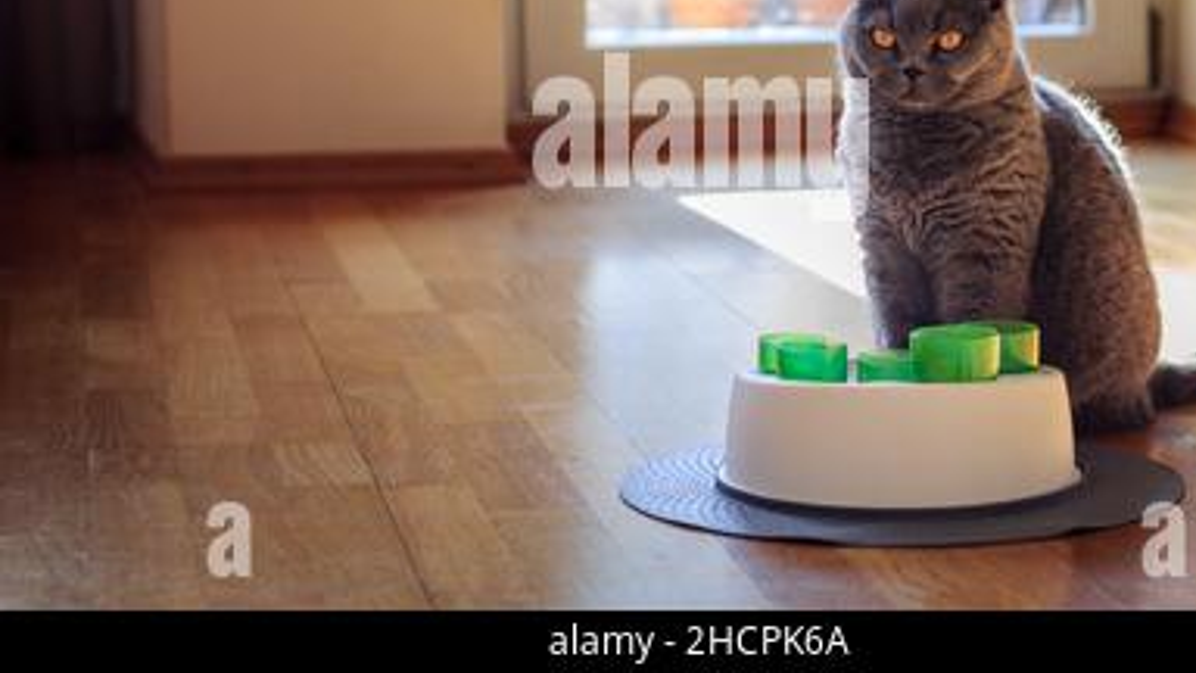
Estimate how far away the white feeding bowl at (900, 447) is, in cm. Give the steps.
Endpoints: (723, 442), (1075, 438)
Actual size ~ 31.1 cm
Size in the image = sqrt((1075 - 723)**2 + (442 - 438)**2) = 352 px
Focal length ~ 2580 px
Distance = focal length * actual size / size in the image = 2580 * 31.1 / 352 = 227.9 cm
